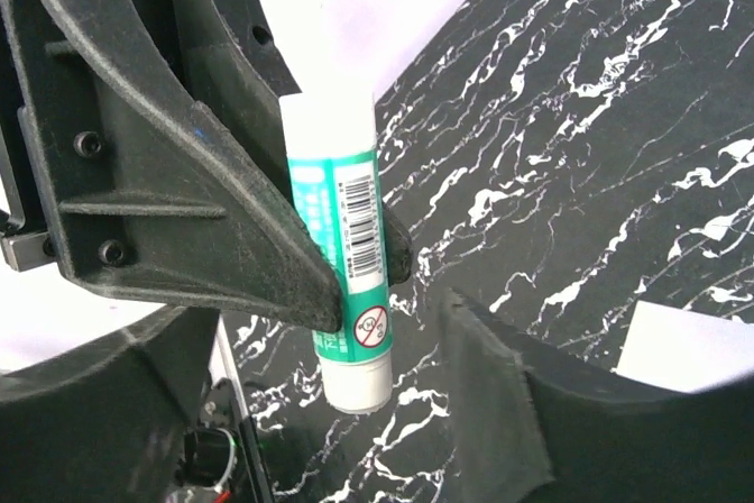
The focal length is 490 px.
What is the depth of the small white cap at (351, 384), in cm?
11.5
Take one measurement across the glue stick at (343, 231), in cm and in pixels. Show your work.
Actual size ≈ 7.4 cm
Endpoints: (325, 91), (367, 413)
Size in pixels = √((367 - 325)² + (413 - 91)²) = 325 px
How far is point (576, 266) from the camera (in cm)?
38.4
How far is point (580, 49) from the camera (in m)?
0.468
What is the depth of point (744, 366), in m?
0.289
